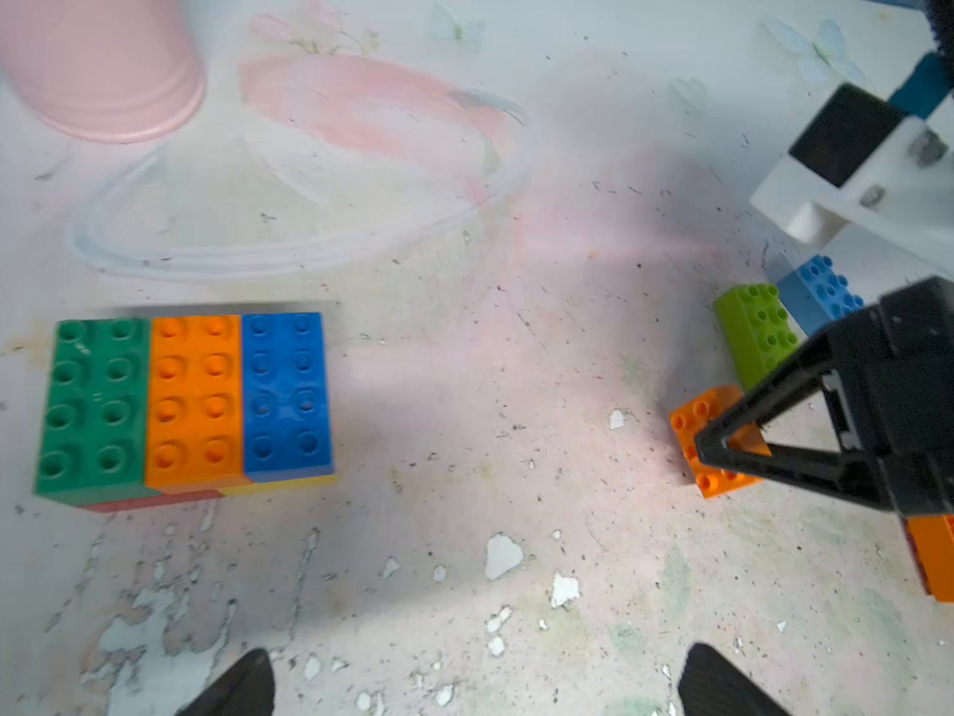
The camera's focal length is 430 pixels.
Which vertical direction in the frame gets the pink pen cup at (99, 62) over to the orange lego brick at (192, 455)?
Answer: Down
Should the orange lego brick at (192, 455) be slid right or left to be centred horizontally, assuming the camera doesn't move?
Answer: Right
Is the pink pen cup at (99, 62) left of the claw?
Answer: Yes
